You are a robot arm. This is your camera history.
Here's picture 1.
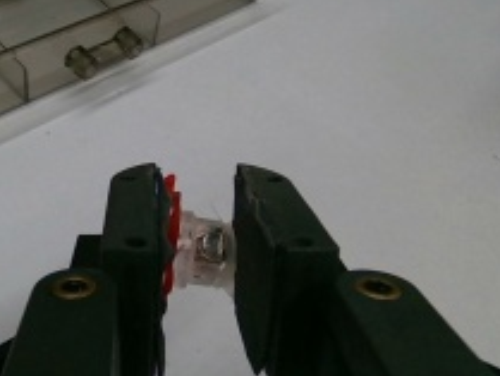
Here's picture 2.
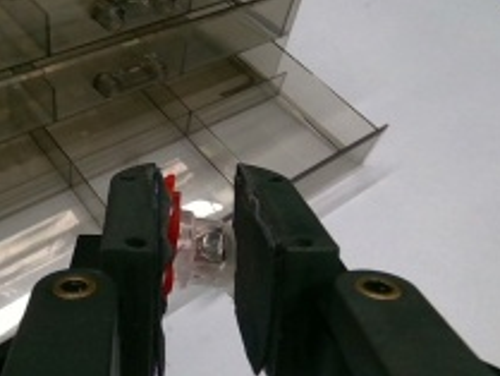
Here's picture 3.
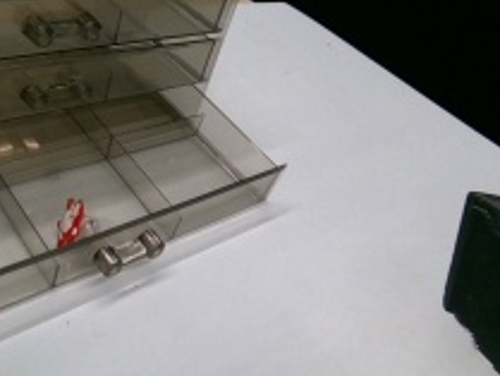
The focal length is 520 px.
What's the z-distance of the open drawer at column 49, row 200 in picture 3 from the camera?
About 0.256 m.
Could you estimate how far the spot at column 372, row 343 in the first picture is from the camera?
About 0.065 m.
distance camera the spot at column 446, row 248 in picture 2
About 0.279 m.
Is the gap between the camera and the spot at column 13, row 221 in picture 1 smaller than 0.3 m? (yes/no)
Yes.
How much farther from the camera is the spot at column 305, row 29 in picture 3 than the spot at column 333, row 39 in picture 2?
0.185 m.
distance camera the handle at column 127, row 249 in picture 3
About 0.236 m.
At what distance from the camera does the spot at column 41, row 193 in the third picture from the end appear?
About 0.177 m.
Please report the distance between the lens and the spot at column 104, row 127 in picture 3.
About 0.312 m.
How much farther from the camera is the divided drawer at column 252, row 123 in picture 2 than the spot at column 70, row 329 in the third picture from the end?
0.241 m.
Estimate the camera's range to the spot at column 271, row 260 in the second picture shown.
About 0.082 m.
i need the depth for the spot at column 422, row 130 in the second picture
About 0.339 m.
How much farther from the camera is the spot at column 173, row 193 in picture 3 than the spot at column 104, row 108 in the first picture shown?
0.087 m.
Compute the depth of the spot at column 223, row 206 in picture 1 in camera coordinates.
About 0.196 m.
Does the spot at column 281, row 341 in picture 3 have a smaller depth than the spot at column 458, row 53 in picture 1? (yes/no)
Yes.
